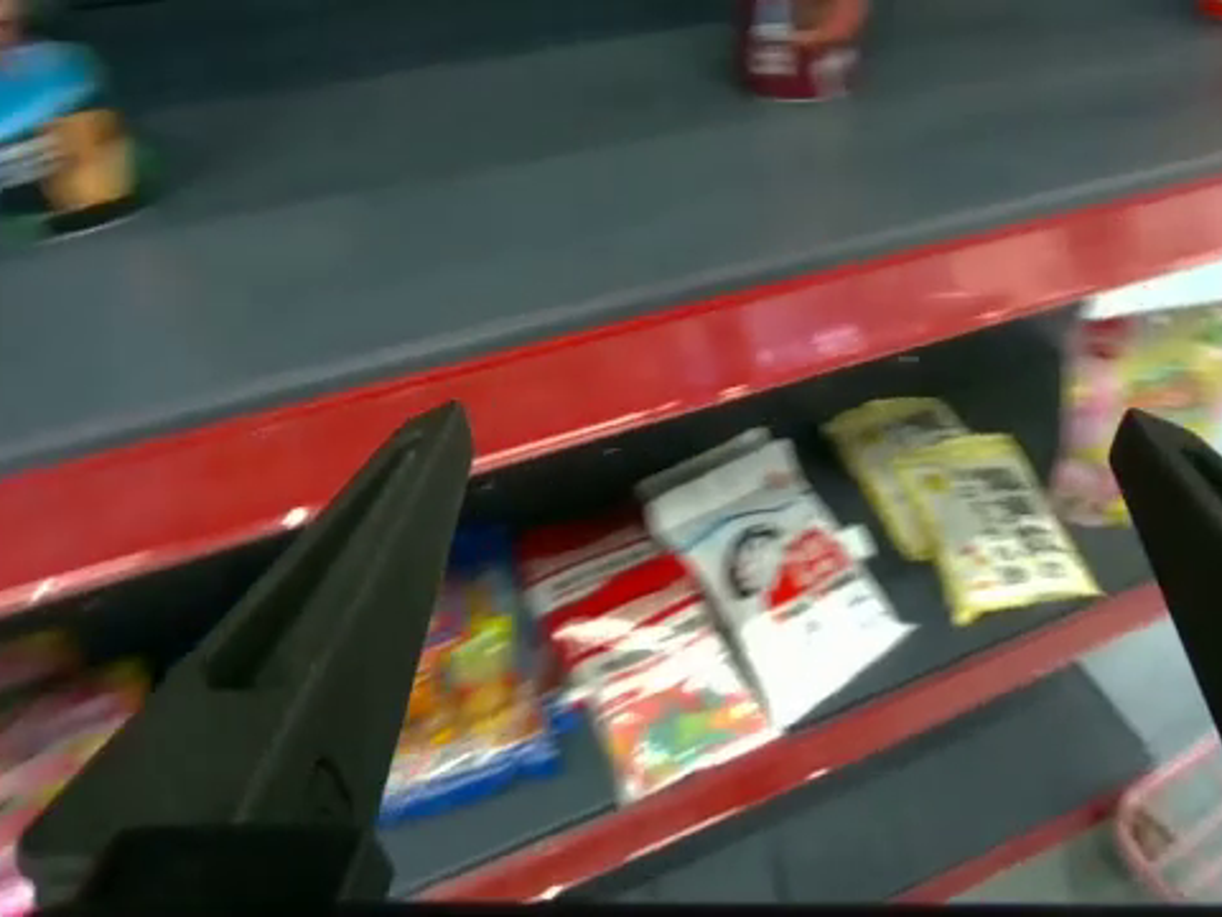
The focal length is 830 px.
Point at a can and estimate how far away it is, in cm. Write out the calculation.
Position in the image: (800, 34)
Endpoints: (739, 50), (859, 50)
Span in pixels = 859 - 739 = 120 px
Actual span ≈ 6.3 cm
Depth = focal length * actual span / span in pixels = 830 * 6.3 / 120 = 43.6 cm
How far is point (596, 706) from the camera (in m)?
0.604
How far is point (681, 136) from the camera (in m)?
0.407
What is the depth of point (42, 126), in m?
0.323
